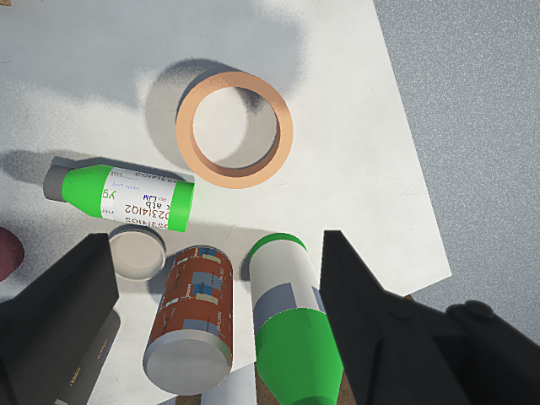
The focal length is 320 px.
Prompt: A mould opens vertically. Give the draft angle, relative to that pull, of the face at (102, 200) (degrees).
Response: 83°

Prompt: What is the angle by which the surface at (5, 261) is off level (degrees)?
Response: 0°

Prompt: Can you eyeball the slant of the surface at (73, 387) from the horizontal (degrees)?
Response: 90°

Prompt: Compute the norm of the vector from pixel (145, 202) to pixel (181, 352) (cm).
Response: 11.9 centimeters

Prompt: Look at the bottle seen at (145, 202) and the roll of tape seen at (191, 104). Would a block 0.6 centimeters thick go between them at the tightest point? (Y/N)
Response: Y

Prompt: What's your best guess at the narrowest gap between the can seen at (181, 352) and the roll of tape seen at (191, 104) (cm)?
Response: 7.5 centimeters

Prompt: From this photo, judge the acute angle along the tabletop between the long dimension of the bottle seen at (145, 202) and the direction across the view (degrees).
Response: 15°

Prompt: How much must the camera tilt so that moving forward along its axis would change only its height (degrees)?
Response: 24°

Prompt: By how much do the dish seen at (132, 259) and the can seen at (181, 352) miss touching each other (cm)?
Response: 0.7 centimeters

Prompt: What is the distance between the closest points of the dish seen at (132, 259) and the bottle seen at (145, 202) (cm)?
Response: 1.5 centimeters

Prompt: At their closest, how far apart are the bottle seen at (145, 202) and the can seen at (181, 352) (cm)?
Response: 3.1 centimeters

